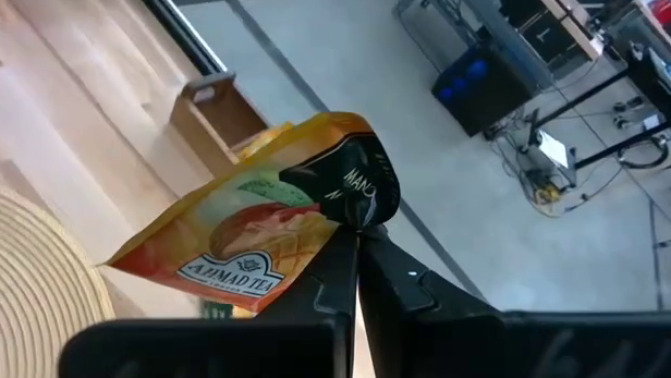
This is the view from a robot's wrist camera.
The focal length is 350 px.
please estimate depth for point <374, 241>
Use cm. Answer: Close to 9.2 centimetres.
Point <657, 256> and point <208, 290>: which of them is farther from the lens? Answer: I'd go with point <657, 256>.
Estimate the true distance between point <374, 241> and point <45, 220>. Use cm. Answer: It comes to 33.5 centimetres.
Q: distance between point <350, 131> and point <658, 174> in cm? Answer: I'd say 623.2 centimetres.
